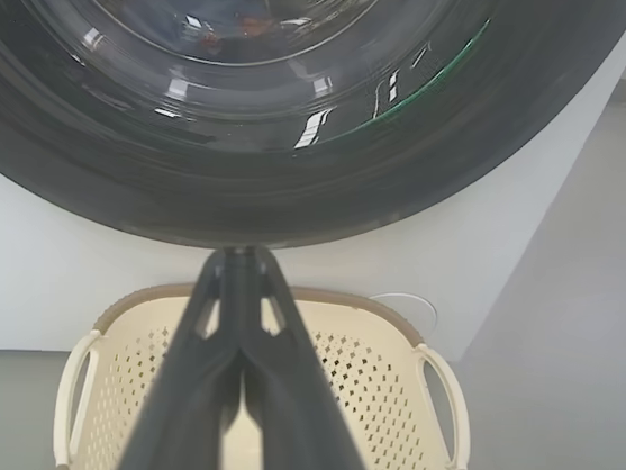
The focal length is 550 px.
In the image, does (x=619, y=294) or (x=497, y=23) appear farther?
(x=619, y=294)

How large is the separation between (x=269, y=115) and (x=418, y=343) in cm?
24.4

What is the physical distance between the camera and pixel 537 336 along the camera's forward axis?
0.741 m

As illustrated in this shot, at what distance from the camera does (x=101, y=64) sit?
36.0 cm

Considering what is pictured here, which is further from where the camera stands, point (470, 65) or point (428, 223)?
point (428, 223)

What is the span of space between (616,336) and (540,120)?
503mm

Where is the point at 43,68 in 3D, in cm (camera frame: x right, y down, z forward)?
(-17.4, -10.8, 33.6)

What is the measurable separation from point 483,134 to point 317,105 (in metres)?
0.117

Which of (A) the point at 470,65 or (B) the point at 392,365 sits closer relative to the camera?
(A) the point at 470,65

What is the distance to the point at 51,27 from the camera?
0.342 metres

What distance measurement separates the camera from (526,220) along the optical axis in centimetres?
50.7

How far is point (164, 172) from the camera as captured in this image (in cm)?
37.9

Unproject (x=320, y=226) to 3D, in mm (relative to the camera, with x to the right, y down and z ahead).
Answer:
(7, -5, 416)

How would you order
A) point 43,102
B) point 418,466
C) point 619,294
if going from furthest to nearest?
point 619,294 > point 418,466 > point 43,102

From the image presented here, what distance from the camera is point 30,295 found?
1.612 ft

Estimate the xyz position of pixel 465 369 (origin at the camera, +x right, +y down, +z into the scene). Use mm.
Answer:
(181, 160, 676)

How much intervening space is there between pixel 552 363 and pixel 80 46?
0.641m

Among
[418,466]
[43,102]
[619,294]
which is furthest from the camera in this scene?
[619,294]

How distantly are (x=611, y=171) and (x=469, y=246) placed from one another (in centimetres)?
76.0

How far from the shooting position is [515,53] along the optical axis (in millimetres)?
350

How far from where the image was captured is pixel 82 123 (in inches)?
13.85

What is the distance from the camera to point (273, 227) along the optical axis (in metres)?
0.412

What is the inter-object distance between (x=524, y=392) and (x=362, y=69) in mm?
460
